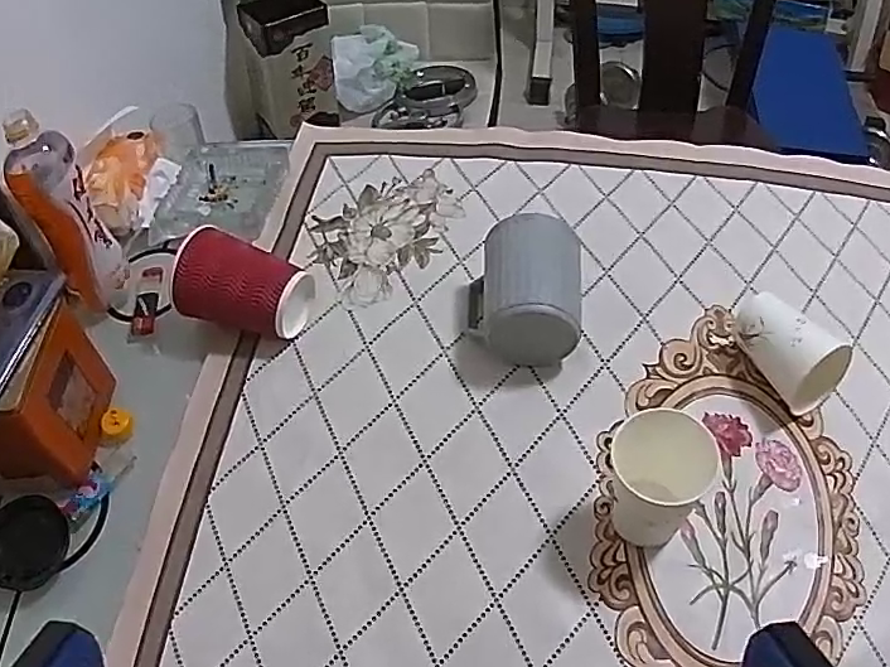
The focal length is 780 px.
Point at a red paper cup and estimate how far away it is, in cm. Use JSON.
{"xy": [226, 281], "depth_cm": 64.9}
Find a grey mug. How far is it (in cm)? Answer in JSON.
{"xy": [527, 293], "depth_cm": 59.7}
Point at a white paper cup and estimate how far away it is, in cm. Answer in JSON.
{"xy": [661, 452], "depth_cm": 49.6}
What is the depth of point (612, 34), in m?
2.192
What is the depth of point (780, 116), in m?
1.614
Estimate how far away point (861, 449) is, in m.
0.572
